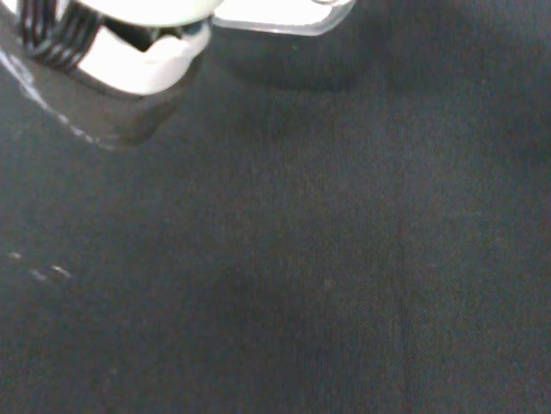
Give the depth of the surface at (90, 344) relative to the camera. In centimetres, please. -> 15.1 cm.
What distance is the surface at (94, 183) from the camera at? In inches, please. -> 6.6 in.
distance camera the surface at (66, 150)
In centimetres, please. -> 17.2 cm.
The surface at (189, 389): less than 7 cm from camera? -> No.
